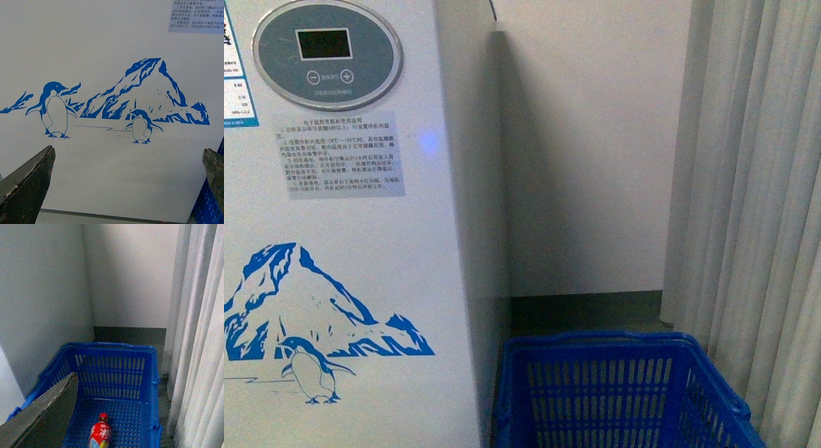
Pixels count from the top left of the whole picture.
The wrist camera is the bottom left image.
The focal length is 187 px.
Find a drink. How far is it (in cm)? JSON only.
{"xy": [100, 433], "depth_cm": 56.6}
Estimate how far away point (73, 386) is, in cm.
9.1
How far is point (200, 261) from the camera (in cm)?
39.9
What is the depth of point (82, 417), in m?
0.664
